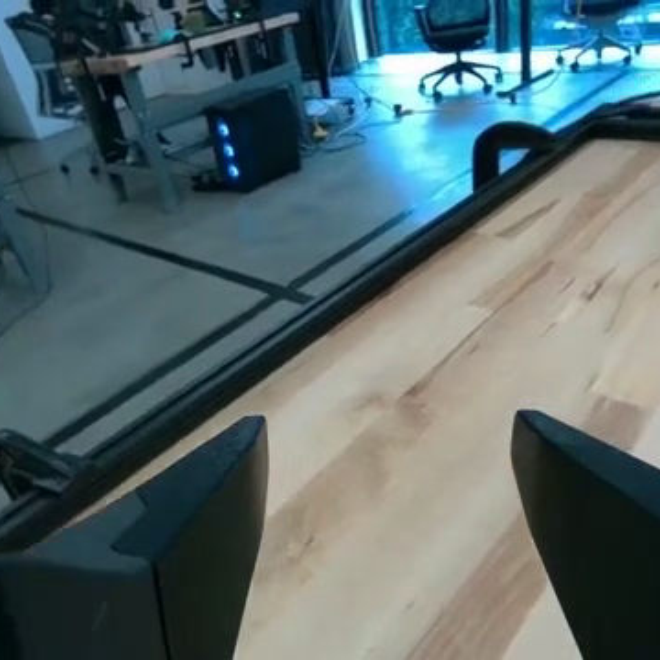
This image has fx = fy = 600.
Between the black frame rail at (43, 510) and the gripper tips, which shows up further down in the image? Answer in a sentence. The black frame rail at (43, 510) is further down in the image.
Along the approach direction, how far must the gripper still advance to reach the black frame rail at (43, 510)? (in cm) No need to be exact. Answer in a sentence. Ignoring sideways offset, the black frame rail at (43, 510) is ahead of the fingertips along the approach axis by 17 centimetres.
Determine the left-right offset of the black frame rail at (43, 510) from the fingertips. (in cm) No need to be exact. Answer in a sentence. The side offset from the fingertips to the black frame rail at (43, 510) works out to 17 centimetres to the left.
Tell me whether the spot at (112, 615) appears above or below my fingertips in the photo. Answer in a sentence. The spot at (112, 615) appears below the fingertips in the photo.
